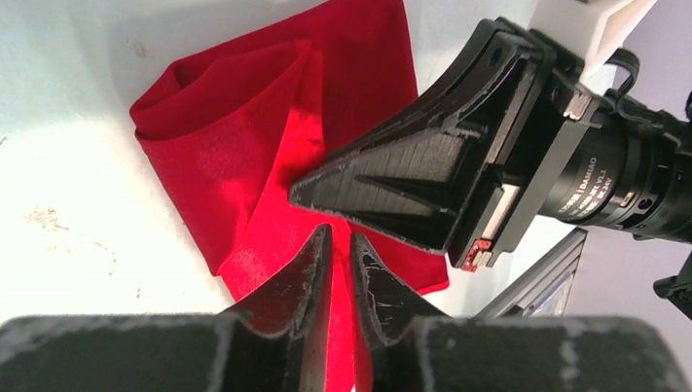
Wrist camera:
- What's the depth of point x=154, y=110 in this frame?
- 154 mm
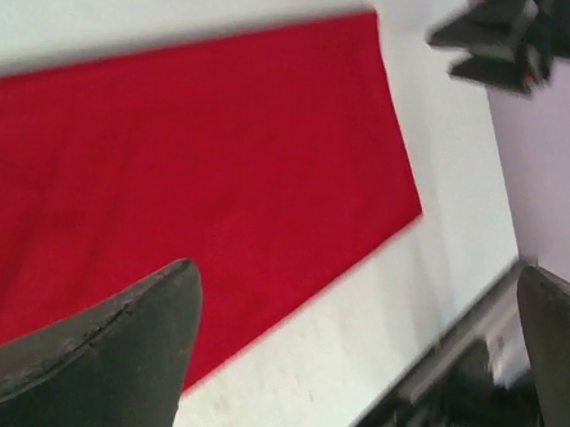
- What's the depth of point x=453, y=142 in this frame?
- 685 mm
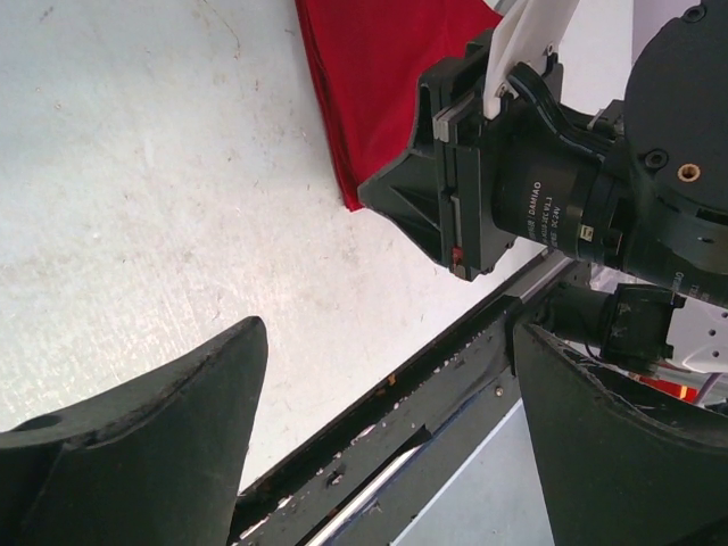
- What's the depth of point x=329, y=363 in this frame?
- 332 mm
